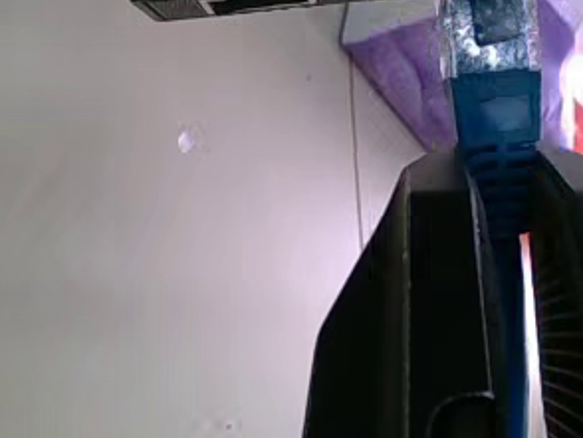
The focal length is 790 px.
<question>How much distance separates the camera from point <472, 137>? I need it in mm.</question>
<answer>91 millimeters</answer>
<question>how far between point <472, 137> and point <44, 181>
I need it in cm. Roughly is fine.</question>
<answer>14 centimeters</answer>
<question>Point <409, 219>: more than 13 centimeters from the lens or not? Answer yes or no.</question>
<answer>no</answer>
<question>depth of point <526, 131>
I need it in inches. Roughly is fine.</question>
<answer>4 inches</answer>
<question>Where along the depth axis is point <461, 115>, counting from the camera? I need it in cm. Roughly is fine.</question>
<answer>9 centimeters</answer>
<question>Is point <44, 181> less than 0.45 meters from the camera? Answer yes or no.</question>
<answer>yes</answer>
